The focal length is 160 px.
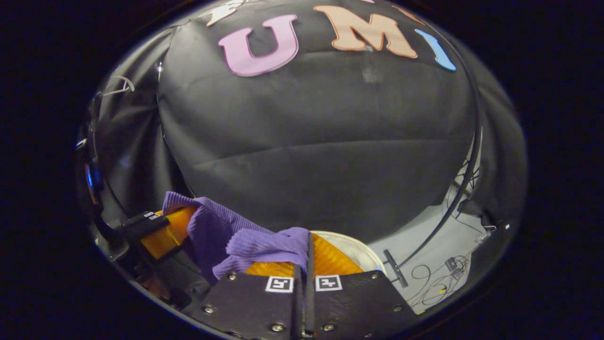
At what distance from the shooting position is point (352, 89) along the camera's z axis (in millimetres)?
339

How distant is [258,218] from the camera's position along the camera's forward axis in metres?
0.525

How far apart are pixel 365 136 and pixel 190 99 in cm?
61.6

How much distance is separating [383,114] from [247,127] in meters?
0.400

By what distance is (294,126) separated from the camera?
1.290 ft

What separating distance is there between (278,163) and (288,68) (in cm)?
32.2

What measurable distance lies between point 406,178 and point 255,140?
0.516 metres

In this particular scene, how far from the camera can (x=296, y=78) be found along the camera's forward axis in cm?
33.8

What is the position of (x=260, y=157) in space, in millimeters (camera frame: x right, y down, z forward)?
(-124, -52, 432)

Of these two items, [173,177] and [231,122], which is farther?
[173,177]

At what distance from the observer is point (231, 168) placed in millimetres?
452

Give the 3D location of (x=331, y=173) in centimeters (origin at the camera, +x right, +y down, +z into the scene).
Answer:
(8.4, 0.0, 43.9)

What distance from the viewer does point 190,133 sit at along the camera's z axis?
1.389ft

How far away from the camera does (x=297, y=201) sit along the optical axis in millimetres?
484

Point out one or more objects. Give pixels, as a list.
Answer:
- black clothes-rack pole (465, 179)
- garment (222, 231)

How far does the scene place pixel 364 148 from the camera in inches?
15.83

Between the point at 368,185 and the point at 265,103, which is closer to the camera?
the point at 265,103
